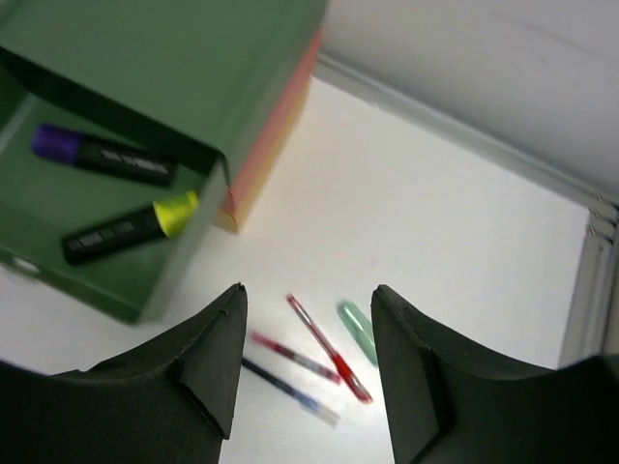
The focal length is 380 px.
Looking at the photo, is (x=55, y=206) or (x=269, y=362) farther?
(x=269, y=362)

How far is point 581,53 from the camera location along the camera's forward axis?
1.403 feet

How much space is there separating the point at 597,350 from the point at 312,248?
417 mm

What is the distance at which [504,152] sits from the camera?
56.5 centimetres

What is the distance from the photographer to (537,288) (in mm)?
503

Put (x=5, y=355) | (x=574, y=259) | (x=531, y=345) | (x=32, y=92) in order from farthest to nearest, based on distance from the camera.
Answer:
(x=574, y=259), (x=531, y=345), (x=5, y=355), (x=32, y=92)

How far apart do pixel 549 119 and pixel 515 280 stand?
9.00 inches

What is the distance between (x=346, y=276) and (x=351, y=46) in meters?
0.336

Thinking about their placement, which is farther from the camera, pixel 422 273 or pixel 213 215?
pixel 422 273

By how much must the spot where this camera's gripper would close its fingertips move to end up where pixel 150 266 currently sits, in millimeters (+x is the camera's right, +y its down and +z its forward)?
(-125, 1, 143)

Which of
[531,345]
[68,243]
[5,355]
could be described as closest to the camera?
[68,243]

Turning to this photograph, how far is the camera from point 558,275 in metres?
0.513

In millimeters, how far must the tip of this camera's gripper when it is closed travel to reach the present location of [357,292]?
321

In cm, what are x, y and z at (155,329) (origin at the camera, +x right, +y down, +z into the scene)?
(-17.7, 10.2, 41.6)

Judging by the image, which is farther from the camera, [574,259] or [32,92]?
[574,259]

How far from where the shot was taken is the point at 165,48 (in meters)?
0.262

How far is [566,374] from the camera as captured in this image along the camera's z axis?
0.041m

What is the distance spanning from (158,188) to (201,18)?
0.430 ft

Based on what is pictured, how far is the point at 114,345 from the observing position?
0.405 m

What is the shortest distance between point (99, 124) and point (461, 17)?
0.415 metres

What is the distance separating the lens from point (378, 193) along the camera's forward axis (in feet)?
1.646

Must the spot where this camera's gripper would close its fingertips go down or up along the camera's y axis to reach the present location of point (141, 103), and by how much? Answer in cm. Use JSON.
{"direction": "up", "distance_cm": 10.9}

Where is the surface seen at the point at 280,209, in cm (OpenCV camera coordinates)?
(-4.4, -3.4, 47.5)

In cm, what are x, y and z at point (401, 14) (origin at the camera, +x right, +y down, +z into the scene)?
(10.8, -28.2, 47.8)

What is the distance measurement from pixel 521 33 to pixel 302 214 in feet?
1.089

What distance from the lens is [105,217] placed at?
294 millimetres

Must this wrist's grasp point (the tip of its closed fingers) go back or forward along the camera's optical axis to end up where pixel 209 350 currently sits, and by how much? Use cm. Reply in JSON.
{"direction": "back", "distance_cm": 5.9}
